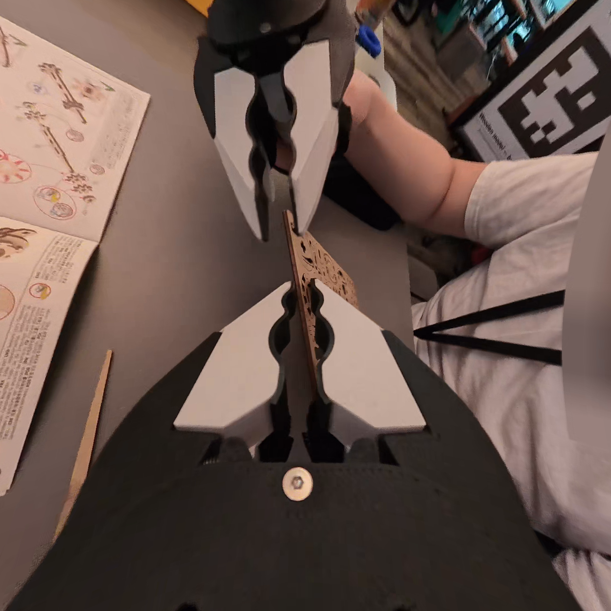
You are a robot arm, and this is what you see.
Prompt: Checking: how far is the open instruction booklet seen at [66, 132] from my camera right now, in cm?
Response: The depth of the open instruction booklet seen at [66, 132] is 18.8 cm.

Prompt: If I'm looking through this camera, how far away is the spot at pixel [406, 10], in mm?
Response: The depth of the spot at pixel [406, 10] is 1498 mm.

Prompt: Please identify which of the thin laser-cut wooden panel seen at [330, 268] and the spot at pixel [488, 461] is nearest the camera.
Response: Looking at the thin laser-cut wooden panel seen at [330, 268] and the spot at pixel [488, 461], the camera sits closer to the spot at pixel [488, 461].

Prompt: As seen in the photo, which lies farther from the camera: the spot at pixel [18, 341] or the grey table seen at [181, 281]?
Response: Between the spot at pixel [18, 341] and the grey table seen at [181, 281], the greater distance from the camera belongs to the grey table seen at [181, 281].

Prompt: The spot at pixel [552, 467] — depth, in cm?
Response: The spot at pixel [552, 467] has a depth from the camera of 23.5 cm.

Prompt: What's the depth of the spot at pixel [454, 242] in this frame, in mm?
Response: In camera coordinates, the spot at pixel [454, 242] has a depth of 2053 mm.

